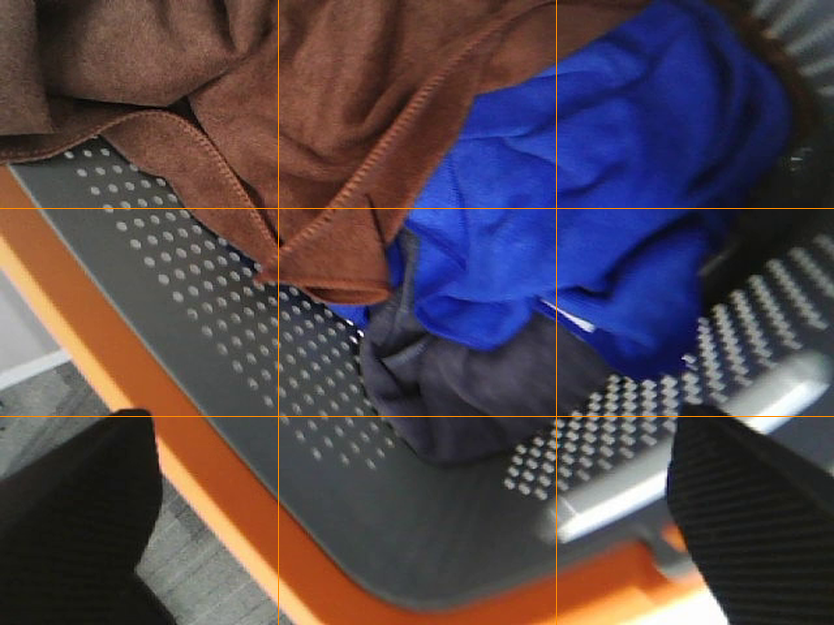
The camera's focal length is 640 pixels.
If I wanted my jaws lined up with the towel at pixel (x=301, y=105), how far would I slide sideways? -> 5.0 cm to the left
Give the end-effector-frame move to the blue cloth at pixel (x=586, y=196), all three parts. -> 7.6 cm to the right, then 1.0 cm up, then 16.7 cm forward
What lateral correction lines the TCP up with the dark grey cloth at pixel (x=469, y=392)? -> 3.0 cm to the right
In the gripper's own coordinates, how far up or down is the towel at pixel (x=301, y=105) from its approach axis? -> 4.3 cm up
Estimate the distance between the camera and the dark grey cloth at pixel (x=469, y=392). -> 31.9 cm
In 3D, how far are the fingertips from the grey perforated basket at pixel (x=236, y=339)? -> 19.4 cm
